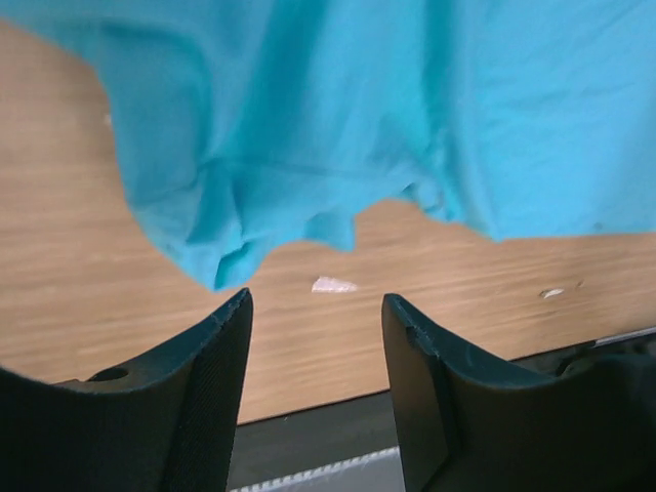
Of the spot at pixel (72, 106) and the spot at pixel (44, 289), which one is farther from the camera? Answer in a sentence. The spot at pixel (44, 289) is the more distant one.
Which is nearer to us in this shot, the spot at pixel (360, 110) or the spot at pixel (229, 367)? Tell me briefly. Looks like the spot at pixel (229, 367).
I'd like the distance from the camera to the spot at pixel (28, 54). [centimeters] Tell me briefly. 15.5cm from the camera.
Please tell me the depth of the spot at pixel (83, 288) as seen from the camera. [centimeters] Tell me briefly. Roughly 22.1cm.
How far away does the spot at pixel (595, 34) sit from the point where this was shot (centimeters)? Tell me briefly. 22.4cm from the camera.
